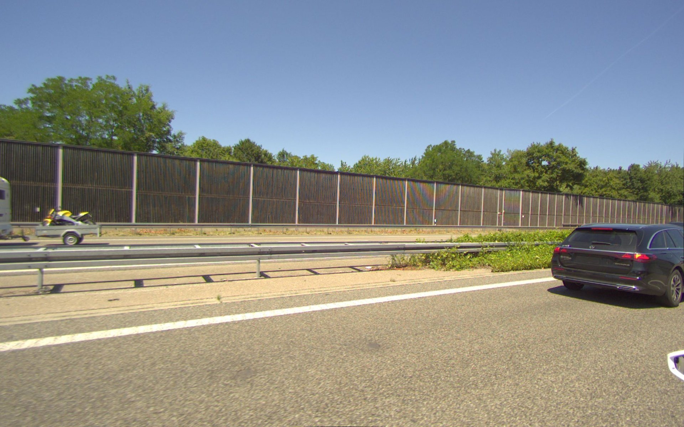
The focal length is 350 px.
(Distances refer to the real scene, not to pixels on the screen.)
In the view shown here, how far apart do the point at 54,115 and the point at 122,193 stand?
9704 mm

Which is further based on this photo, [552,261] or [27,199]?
[27,199]

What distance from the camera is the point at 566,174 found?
52618mm

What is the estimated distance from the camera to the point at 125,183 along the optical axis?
77.9ft

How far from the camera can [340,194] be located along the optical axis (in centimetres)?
3236

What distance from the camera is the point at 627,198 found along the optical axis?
61246 mm

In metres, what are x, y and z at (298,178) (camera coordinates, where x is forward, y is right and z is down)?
(30.20, -3.96, -3.11)

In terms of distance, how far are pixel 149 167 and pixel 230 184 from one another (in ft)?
18.2

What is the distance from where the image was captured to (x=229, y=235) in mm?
21982

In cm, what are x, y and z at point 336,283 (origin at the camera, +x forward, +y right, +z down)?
(755, -18, 139)

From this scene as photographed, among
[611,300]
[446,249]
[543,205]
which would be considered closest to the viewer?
[611,300]

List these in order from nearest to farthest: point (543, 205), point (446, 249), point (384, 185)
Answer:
point (446, 249) → point (384, 185) → point (543, 205)

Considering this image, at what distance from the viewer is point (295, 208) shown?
3020cm

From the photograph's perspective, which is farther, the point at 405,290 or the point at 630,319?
the point at 405,290

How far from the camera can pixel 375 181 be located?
34.5m

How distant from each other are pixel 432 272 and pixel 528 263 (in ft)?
12.9

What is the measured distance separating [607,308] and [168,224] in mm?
23823

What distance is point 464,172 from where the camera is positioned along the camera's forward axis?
51693 mm

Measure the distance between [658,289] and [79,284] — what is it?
428 inches

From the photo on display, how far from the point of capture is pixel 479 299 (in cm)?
639

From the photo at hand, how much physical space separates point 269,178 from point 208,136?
34.6 meters

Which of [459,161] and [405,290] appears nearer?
[405,290]

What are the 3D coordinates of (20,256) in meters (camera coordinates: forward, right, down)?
(5.96, -5.51, 0.66)
